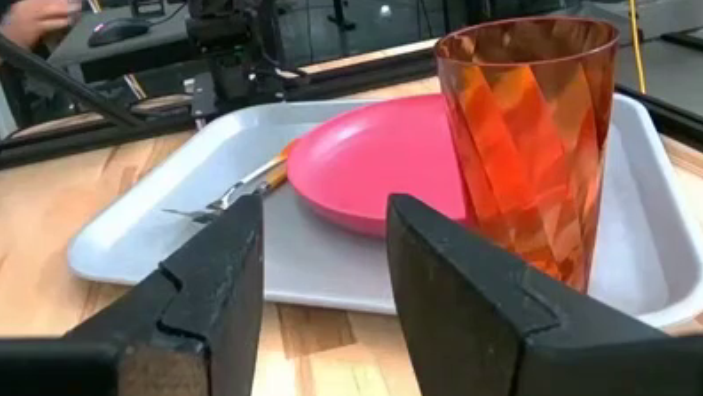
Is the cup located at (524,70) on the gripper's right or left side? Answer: right
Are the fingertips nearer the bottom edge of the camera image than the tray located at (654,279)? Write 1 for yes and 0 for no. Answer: 0
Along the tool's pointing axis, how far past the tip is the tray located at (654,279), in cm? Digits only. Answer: 19.9
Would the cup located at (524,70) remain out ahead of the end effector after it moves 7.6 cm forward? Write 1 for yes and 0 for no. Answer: 1
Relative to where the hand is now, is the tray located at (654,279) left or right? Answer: right
